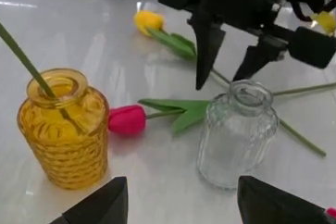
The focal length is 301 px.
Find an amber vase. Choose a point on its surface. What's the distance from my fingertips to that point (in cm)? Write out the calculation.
Where the fingertips would meet: pixel (182, 195), depth ≈ 11.0 cm
Amber vase: pixel (67, 126), depth ≈ 22.7 cm
Forward = object depth - fingertip depth = 22.7 - 11.0 = 11.7 cm
Right of the fingertips ≈ -7.6 cm
Down from the fingertips ≈ -3.2 cm
Distance = sqrt(forward^2 + right^2 + down^2) = sqrt(11.7^2 + (-7.6)^2 + (-3.2)^2) = 14.3 cm
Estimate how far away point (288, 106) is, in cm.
37.1
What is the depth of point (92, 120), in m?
0.237
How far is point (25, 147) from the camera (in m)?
0.314
